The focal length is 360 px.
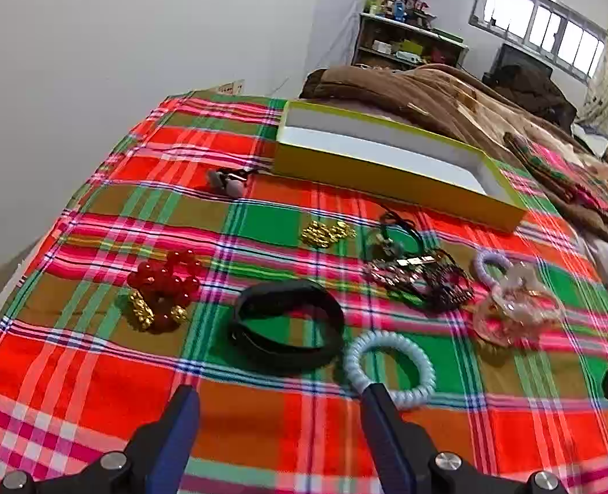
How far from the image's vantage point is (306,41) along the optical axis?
5.336 ft

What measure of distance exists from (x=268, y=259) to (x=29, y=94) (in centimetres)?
78.6

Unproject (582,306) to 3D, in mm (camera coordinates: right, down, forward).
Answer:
(295, 48, 285)

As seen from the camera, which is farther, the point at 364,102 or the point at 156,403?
the point at 364,102

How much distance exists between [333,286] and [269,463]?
125mm

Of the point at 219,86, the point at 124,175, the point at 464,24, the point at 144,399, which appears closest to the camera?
the point at 144,399

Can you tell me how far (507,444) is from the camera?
6.32 inches

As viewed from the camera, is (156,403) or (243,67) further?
(243,67)

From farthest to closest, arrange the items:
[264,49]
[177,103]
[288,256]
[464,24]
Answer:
[464,24] > [264,49] > [177,103] > [288,256]

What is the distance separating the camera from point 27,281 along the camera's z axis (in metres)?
0.183

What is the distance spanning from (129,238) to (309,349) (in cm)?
15.1

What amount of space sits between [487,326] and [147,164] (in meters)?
0.321

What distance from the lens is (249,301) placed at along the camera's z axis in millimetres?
195

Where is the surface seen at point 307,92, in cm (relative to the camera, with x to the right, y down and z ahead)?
(1.1, -30.0, 64.0)

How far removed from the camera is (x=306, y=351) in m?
0.177

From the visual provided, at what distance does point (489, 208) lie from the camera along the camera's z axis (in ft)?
1.102

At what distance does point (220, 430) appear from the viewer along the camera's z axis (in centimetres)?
14.5

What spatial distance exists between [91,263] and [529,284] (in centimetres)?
31.8

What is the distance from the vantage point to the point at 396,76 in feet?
2.383

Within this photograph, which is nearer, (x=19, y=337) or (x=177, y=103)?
(x=19, y=337)

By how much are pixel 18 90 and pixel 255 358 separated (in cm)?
83.2

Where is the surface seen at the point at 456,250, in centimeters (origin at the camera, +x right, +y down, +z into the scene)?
(13.6, 0.0, 29.6)

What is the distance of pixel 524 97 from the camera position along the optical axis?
1871mm
